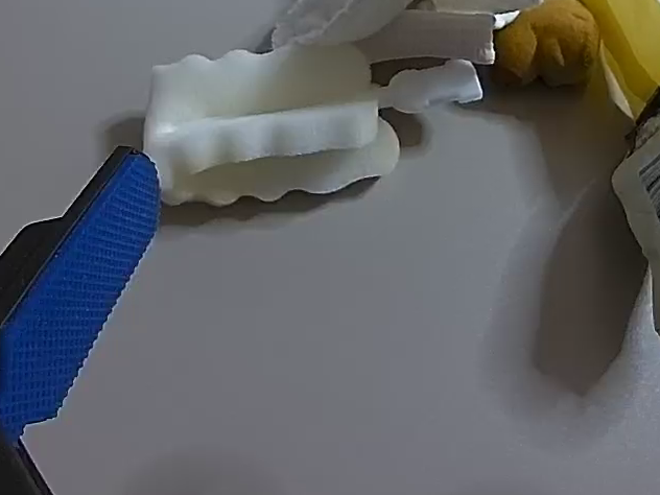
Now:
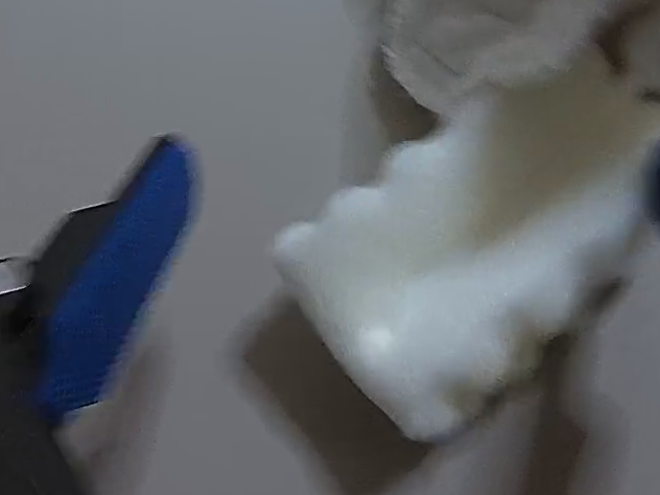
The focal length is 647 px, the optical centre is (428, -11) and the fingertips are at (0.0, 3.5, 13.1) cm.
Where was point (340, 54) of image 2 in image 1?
[257, 19]
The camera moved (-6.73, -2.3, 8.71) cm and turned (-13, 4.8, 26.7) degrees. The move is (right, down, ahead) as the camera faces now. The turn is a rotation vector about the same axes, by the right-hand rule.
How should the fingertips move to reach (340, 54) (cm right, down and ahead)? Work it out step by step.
In image 1: (257, 19)
Lens distortion: small
Corrected for the turn = (257, 19) rotated by (13, -4.8, -26.7) degrees = (198, -36)
Parallax in x = 198 - 340 = -142 px
Pixels from centre = 198 - 428 = -230 px
Depth = (focal length × move right - pixels from centre × move ahead) / parallax = (647 × (-6.73) - (-230) × 8.71) / (-142) = (-4354.31 - (-2003.3)) / (-142) = -2351.01 / (-142) = 16.6 cm
Right of the camera = (x - centre x) × depth / focal length = (340 - 428) × 16.6 / 647 = -2.3 cm
Down from the camera = (y - centre y) × depth / focal length = (54 - (-11)) × 16.6 / 647 = 1.7 cm
From the fingertips = (right, down, depth) - fingertips = (-2.3, 1.7, 16.6) - (0.0, 3.5, 13.1) = (-2.3, -1.8, 3.5) cm
If I closed now, would that point be between the fingertips? no
